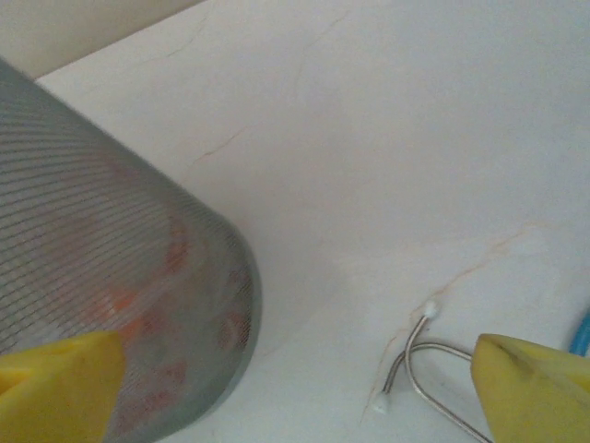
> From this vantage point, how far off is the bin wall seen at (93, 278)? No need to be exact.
0.16 m
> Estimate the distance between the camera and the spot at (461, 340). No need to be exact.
0.25 m
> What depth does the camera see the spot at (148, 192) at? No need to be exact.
0.21 m
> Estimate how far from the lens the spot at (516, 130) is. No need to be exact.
0.28 m
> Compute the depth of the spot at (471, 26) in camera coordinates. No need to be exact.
0.32 m
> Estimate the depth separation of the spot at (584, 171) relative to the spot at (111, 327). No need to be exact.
0.08 m
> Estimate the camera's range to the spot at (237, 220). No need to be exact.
0.35 m
